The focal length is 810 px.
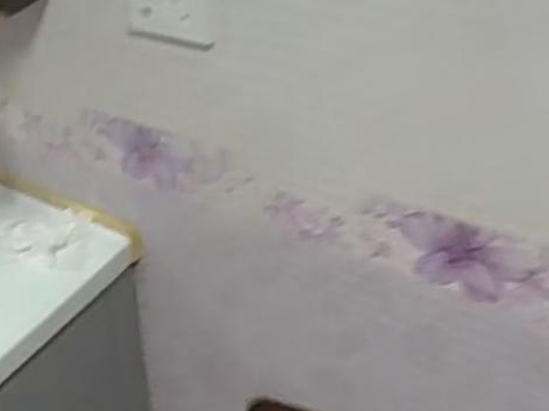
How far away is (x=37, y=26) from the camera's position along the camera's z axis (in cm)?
74.6

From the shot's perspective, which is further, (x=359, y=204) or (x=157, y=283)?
(x=157, y=283)

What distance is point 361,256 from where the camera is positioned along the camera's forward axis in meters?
0.711

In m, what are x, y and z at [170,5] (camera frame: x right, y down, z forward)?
(-0.085, -0.163, 0.660)

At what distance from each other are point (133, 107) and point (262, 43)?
0.543ft

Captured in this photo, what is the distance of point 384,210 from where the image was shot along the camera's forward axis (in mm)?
677

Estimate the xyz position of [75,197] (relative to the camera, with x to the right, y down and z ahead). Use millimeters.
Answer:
(-214, -9, 852)

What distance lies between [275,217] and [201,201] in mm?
76

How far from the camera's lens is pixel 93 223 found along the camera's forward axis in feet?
2.730

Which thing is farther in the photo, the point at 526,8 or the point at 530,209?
the point at 530,209

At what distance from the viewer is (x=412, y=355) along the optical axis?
0.733 m

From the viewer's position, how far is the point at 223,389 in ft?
2.962

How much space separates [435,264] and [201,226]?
22.4 cm

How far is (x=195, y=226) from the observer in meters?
0.791

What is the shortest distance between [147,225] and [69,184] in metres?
0.102

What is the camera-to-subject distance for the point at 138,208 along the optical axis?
81.6 cm

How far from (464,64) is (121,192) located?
1.227ft

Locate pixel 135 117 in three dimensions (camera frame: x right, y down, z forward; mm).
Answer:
(-130, -83, 752)

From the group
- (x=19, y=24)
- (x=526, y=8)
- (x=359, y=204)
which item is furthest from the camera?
(x=19, y=24)

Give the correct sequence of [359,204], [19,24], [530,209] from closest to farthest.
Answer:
[530,209], [359,204], [19,24]

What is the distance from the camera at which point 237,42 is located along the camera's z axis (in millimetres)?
649

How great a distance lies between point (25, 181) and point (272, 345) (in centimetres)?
33.3

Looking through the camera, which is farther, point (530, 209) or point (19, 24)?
point (19, 24)
